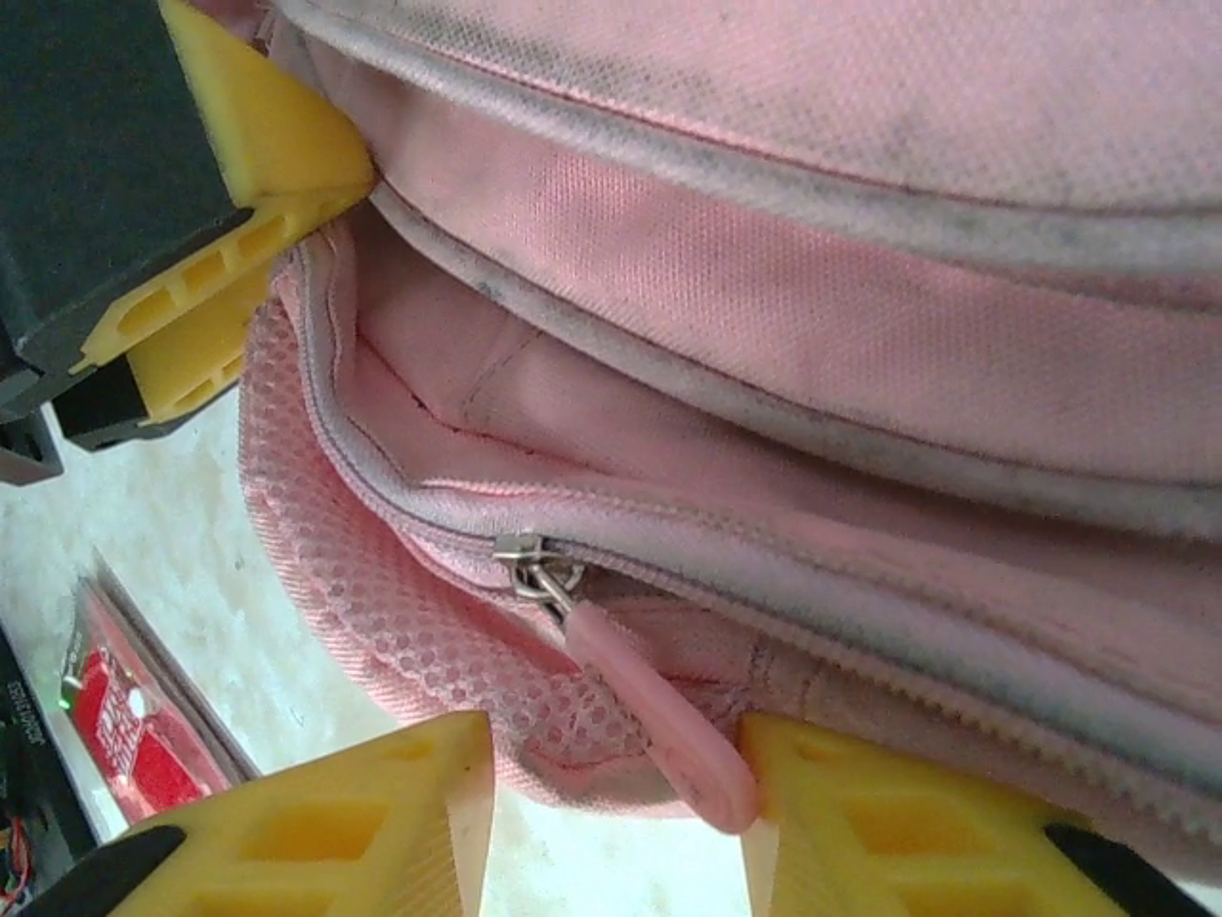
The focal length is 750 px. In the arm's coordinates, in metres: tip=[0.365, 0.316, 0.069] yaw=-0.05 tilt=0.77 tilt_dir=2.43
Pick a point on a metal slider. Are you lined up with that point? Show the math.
Metal slider: at (531, 564)
Spot straight below the gripper: (616, 750)
Gap right in the picture ~ -0.008 m
Gap up in the picture ~ 0.024 m
Picture right, in the arm's axes = (cos(yaw), sin(yaw)) = (cos(-0.05), sin(-0.05)) = (0.999, -0.050)
Picture up, in the arm's axes = (-sin(yaw), cos(yaw)) = (0.050, 0.999)
Move = gap right * picture right + gap up * picture up = -0.008 * (0.999, -0.050) + 0.024 * (0.050, 0.999) = (-0.007, 0.024) m
Goal = tip + move = (0.365, 0.316) + (-0.007, 0.024) = (0.358, 0.340) m
Length of the move = sqrt((-0.007)**2 + 0.024**2) = 0.025 m
Lined up (within 0.02 m)? 0.025 >= 0.02, so no
